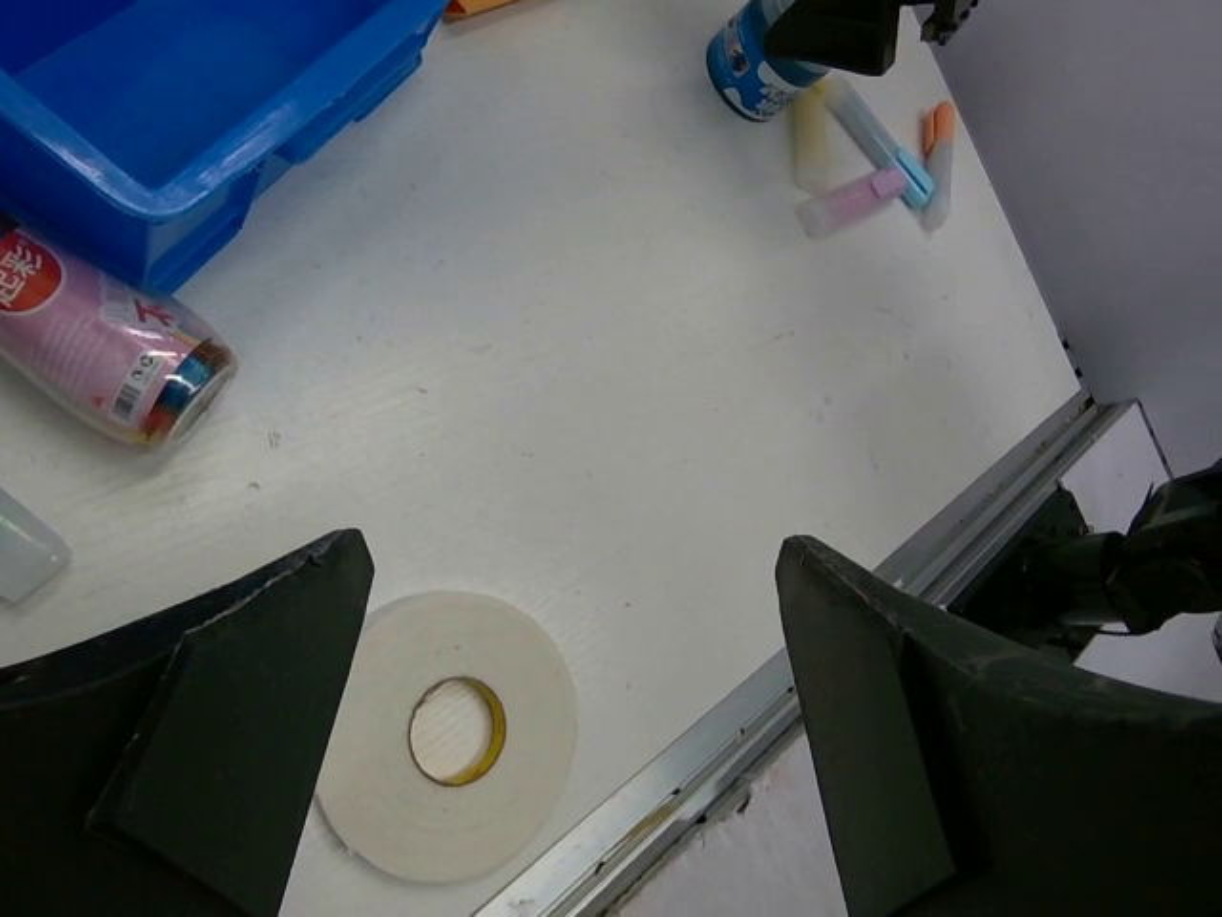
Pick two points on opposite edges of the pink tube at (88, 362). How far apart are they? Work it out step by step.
Real size ~ 4.3 cm
Edges: (66, 408), (126, 286)
Size in pixels = sqrt((126 - 66)**2 + (408 - 286)**2) = 136 px
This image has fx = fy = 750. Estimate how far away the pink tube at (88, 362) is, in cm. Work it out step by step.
Depth = focal length * real size / size in pixels = 750 * 4.3 / 136 = 23.7 cm
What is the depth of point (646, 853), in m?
0.343
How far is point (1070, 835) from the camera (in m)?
0.058
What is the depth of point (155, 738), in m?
0.082
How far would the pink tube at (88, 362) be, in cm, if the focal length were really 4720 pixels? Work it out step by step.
Depth = focal length * real size / size in pixels = 4720 * 4.3 / 136 = 149.2 cm
